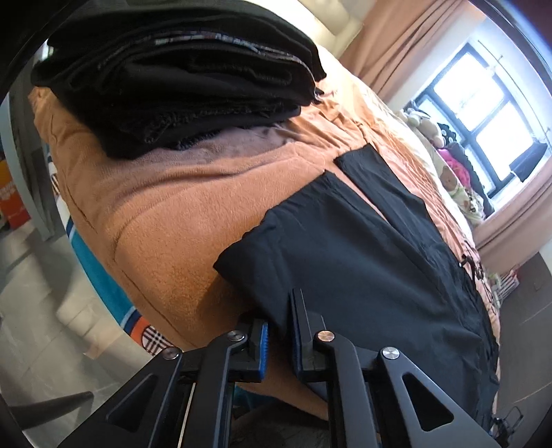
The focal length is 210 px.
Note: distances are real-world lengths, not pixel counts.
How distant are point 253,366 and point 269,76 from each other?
20.7 cm

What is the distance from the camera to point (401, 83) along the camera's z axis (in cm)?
104.0

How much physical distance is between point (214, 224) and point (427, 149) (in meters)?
1.764

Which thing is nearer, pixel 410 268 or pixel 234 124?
pixel 234 124

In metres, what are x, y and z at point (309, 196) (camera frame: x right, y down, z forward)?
(0.031, -0.042, 0.204)

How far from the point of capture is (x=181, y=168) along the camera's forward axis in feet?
0.449

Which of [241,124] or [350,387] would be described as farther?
[241,124]

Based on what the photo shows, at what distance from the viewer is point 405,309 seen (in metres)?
0.189

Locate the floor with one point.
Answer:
(41, 310)

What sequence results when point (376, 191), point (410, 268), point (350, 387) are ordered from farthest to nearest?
point (376, 191), point (410, 268), point (350, 387)

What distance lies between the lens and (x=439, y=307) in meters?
0.230

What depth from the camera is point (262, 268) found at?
0.365 ft

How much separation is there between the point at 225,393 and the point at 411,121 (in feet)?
5.840

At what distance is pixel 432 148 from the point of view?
1.219m

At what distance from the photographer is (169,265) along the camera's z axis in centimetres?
10.8

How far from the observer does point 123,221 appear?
104 mm

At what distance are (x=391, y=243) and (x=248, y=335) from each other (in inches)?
8.61

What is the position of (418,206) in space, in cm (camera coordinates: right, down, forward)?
(34.6, -8.1, 43.7)
